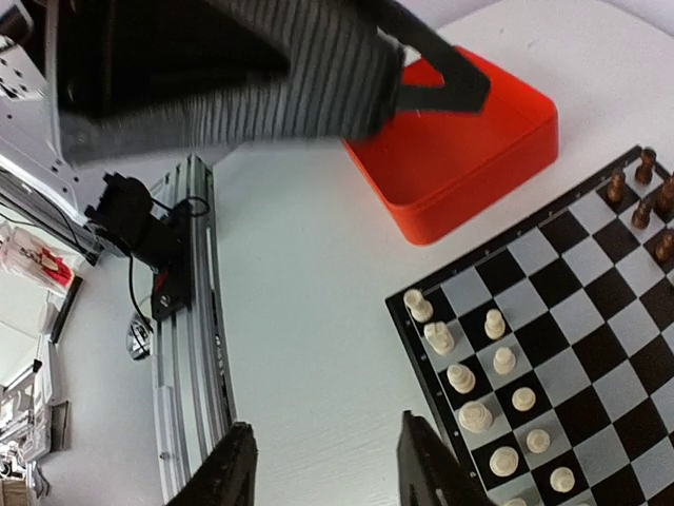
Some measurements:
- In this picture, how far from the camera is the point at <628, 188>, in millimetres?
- I'd say 230 mm.
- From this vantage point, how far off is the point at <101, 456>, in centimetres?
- About 38.0 cm from the camera.
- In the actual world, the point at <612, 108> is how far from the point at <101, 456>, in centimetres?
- Straight line: 76.3 cm.
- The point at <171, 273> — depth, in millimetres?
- 457 mm, roughly.
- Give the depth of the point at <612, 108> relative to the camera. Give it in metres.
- It's roughly 0.282 m from the lens.
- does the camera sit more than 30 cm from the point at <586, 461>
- No
